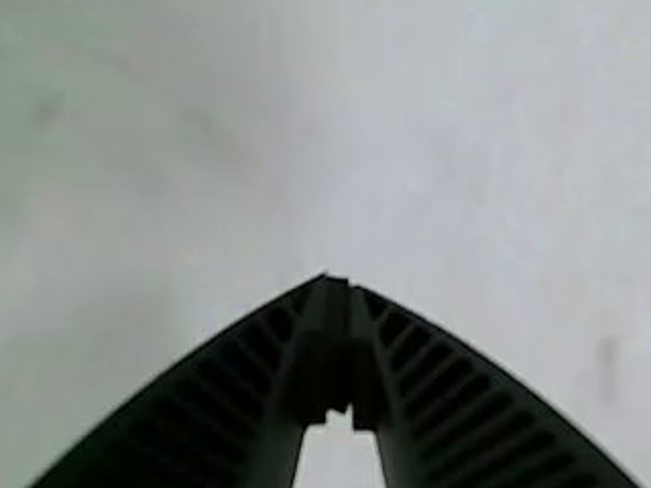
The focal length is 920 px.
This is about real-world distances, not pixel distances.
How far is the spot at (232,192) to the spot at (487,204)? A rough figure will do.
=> 4 cm.
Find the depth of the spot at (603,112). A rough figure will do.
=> 15 cm.
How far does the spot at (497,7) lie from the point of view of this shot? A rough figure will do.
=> 15 cm.
